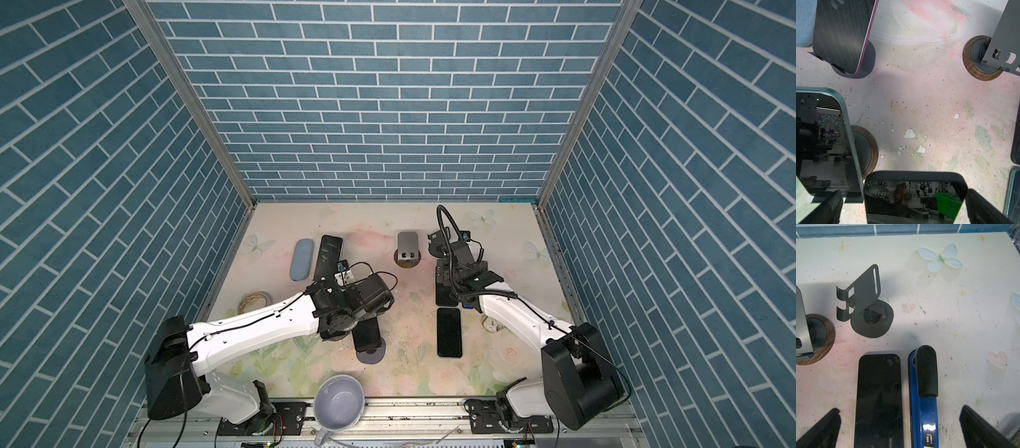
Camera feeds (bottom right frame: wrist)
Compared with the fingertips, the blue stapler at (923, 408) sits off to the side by 3 cm right.
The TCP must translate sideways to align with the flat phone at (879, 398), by 3 cm left.
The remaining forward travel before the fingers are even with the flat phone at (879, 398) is 8 cm.
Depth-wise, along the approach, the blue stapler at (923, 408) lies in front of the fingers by 5 cm.
